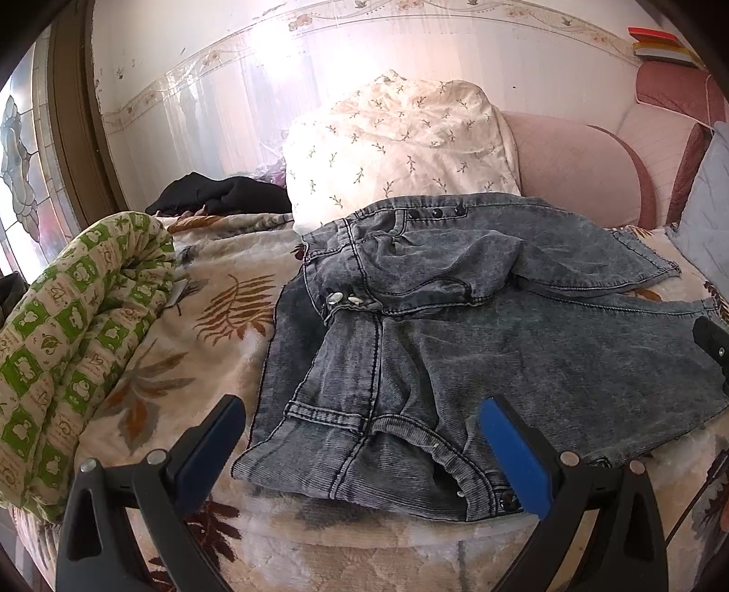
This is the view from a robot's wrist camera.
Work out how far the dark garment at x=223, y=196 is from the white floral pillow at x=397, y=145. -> Around 35.0 cm.
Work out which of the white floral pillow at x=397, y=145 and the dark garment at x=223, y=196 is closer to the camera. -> Pretty sure it's the white floral pillow.
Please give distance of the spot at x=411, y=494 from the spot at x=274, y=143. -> The distance is about 87.8 cm.
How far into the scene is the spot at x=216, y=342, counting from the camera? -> Maybe 26.7 cm.
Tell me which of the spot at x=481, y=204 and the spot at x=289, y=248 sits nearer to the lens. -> The spot at x=481, y=204 sits closer.
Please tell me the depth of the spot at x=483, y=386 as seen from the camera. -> That's 18.3 cm.
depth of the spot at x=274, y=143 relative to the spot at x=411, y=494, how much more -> Looks like 60.7 cm.
